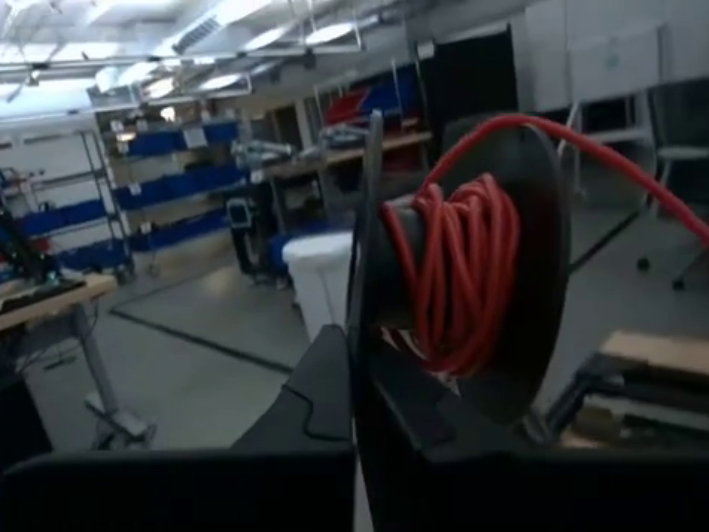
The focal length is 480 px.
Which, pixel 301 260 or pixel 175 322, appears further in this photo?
pixel 175 322

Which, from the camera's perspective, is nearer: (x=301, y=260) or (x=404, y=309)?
(x=404, y=309)

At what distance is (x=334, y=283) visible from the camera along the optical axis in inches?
96.62

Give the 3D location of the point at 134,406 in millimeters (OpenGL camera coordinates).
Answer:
(-1157, -737, -2432)

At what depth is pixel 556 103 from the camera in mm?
4565

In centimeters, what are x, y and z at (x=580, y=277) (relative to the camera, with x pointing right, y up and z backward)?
(134.7, -7.2, -299.7)

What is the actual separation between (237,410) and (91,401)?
929 mm

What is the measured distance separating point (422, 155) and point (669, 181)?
1761 millimetres

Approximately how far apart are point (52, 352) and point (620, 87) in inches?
179.62

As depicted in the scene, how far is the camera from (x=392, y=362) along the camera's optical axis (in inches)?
3.43

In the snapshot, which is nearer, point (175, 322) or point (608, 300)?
point (608, 300)

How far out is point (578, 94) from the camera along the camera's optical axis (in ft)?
14.48

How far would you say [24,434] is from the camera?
152.2 cm

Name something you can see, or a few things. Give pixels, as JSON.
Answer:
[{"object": "red cord", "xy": [455, 273]}]

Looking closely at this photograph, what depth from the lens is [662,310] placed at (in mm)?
2392

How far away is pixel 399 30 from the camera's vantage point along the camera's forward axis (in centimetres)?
570.6

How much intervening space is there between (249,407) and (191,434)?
285mm

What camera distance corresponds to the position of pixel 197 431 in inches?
82.92
